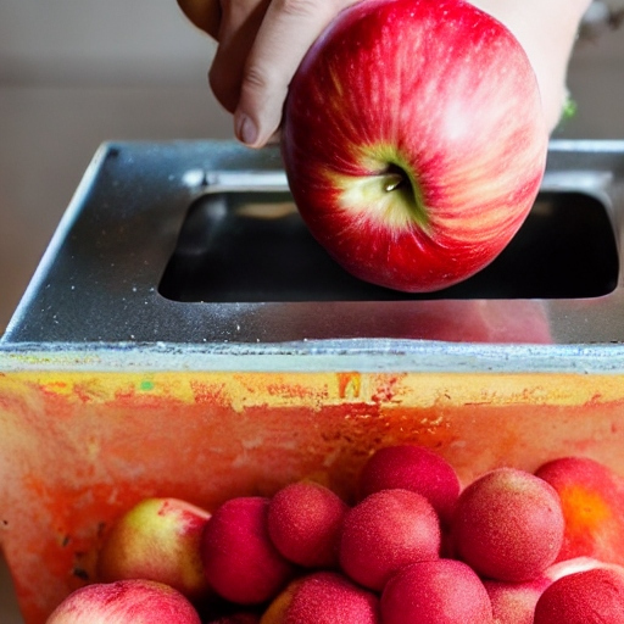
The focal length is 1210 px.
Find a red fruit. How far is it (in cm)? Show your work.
Position in the image: (508, 525)
Edges: (491, 578), (525, 472)
Span in pixels = √((525 - 491)² + (578 - 472)²) = 111 px
True span ≈ 3.9 cm
Depth = focal length × true span / span in pixels = 1210 × 3.9 / 111 = 42.5 cm
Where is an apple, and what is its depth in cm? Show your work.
Position in the image: (157, 546)
Edges: (102, 545), (199, 547)
Span in pixels = √((199 - 102)² + (547 - 545)²) = 97 px
True span ≈ 3.8 cm
Depth = focal length × true span / span in pixels = 1210 × 3.8 / 97 = 47.4 cm
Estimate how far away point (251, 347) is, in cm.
45.6
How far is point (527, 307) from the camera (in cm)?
48.4
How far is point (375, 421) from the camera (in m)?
0.470
